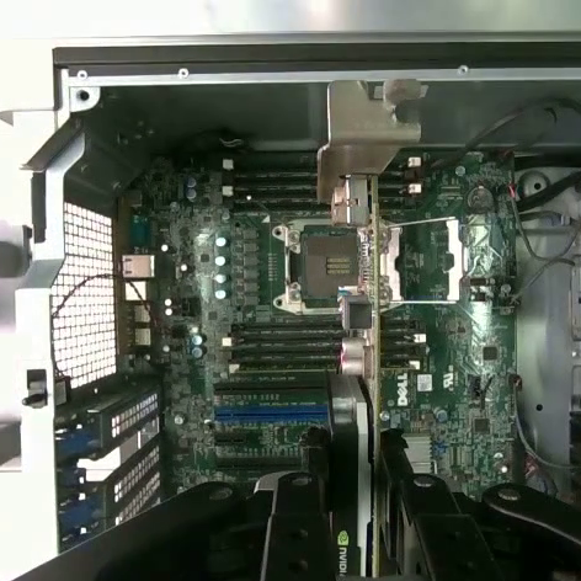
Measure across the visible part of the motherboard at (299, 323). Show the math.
Real size: about 30.9 cm
Edges: (126, 323), (513, 323)
Size in the image = 513 - 126 = 387 px
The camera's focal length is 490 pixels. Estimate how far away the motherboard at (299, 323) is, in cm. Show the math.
Distance = focal length * real size / size in the image = 490 * 30.9 / 387 = 39.1 cm
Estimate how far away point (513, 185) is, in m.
0.381
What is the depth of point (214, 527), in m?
0.093
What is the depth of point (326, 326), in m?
0.390
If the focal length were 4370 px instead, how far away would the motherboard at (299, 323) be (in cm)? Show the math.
Distance = focal length * real size / size in the image = 4370 * 30.9 / 387 = 348.9 cm
